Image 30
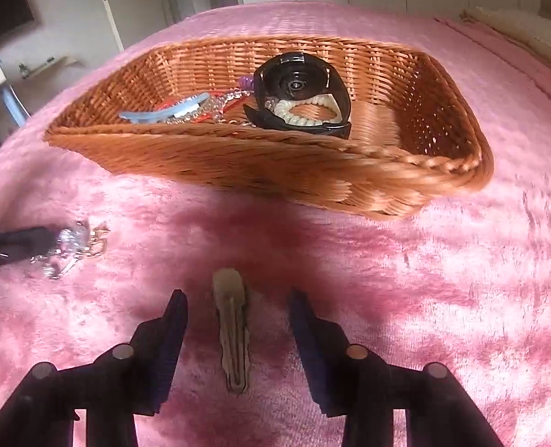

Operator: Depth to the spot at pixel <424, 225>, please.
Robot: 5.9 in
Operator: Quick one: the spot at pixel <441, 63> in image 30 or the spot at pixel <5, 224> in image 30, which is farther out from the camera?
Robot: The spot at pixel <441, 63> in image 30
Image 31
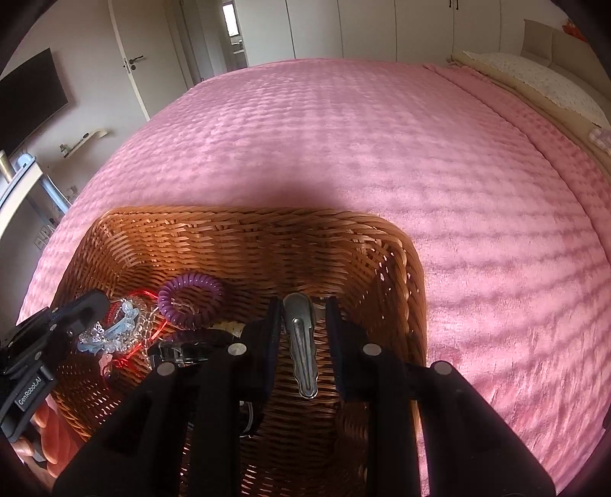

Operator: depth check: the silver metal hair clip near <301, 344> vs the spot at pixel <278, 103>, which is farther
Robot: The spot at pixel <278, 103>
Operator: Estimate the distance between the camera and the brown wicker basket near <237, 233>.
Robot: 6.1 in
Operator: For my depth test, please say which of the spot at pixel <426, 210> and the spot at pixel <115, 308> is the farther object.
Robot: The spot at pixel <426, 210>
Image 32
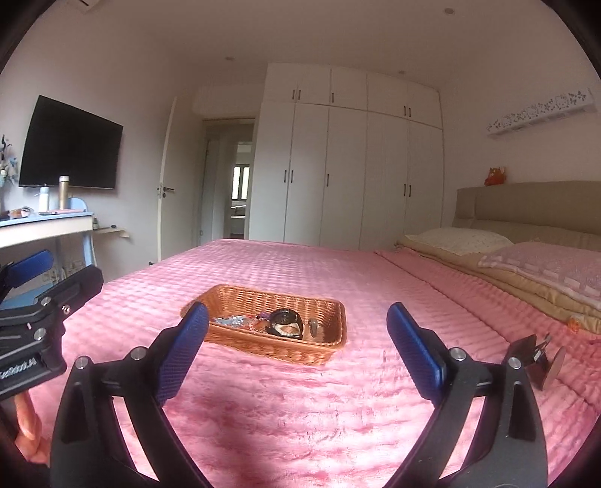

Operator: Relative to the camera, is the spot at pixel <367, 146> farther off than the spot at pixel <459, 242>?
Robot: Yes
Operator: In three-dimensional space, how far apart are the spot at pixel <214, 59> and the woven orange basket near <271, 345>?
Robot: 115.8 in
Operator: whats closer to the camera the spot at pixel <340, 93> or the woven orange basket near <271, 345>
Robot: The woven orange basket near <271, 345>
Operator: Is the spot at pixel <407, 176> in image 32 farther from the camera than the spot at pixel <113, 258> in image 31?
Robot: Yes
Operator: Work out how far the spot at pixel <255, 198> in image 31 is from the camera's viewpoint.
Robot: 9.5 in
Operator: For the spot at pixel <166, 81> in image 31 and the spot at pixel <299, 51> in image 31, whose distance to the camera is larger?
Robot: The spot at pixel <166, 81> in image 31
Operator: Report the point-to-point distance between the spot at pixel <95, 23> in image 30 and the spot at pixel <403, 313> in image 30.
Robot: 91.9 in
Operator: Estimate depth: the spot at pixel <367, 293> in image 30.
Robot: 4.9 in
